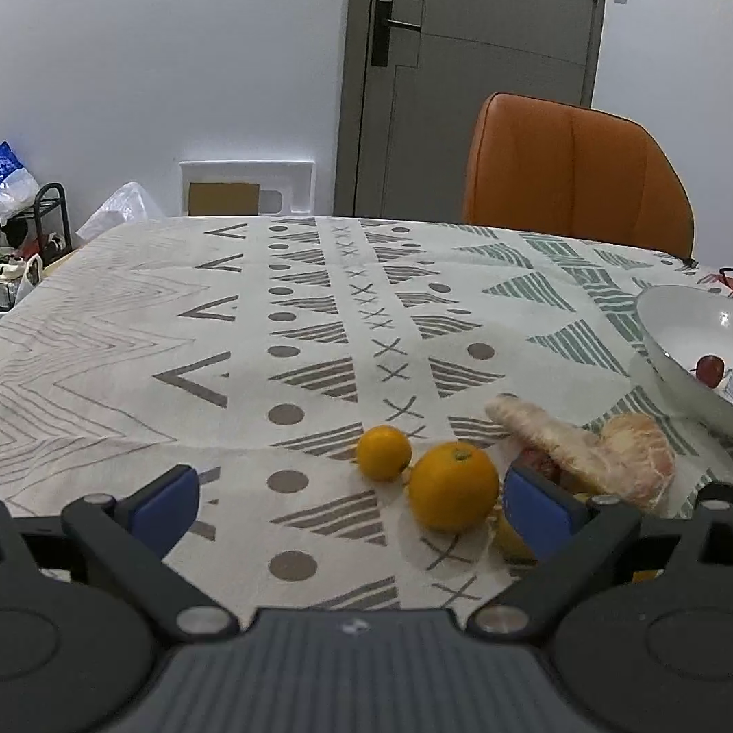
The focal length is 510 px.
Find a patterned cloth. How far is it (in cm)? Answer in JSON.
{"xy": [242, 351], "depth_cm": 29.8}
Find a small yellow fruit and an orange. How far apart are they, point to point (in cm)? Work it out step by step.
Small yellow fruit: at (383, 453), depth ~ 22.3 cm
Orange: at (455, 481), depth ~ 19.6 cm
Gap across the image ~ 2.8 cm
Depth gap = 22.3 - 19.6 = 2.7 cm
Total distance = sqrt(gap across the image**2 + depth gap**2) = sqrt(2.8**2 + 2.7**2) = 3.9 cm
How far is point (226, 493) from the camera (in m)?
0.215
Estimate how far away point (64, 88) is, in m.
1.383
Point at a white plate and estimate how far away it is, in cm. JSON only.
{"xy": [687, 323], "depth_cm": 35.7}
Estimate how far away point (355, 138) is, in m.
1.589
